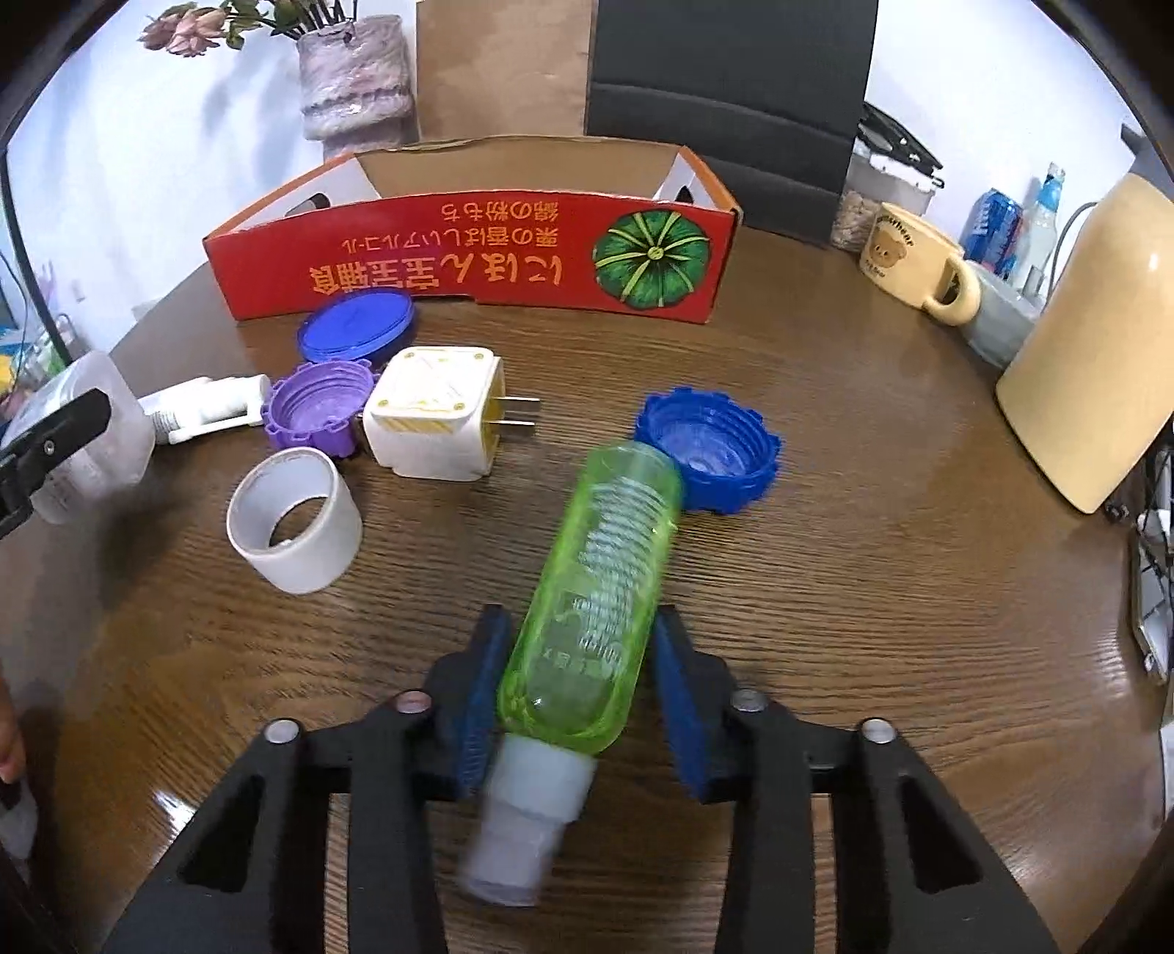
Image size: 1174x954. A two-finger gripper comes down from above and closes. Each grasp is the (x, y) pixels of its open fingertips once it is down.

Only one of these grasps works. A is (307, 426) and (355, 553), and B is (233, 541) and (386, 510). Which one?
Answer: B

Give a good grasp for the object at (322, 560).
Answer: [[227, 575], [392, 534]]

